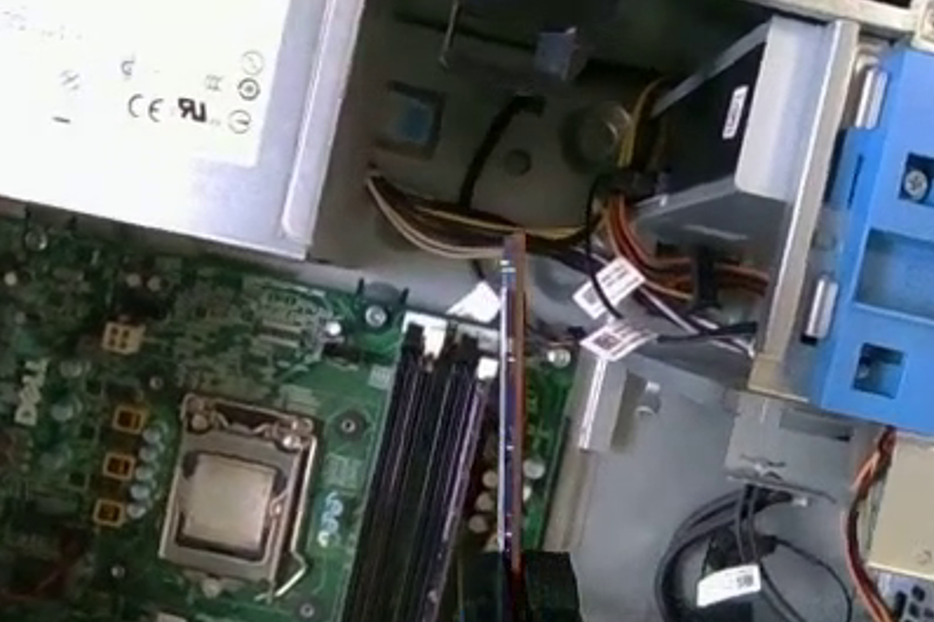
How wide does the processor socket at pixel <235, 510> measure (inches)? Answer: Something like 2.0 in.
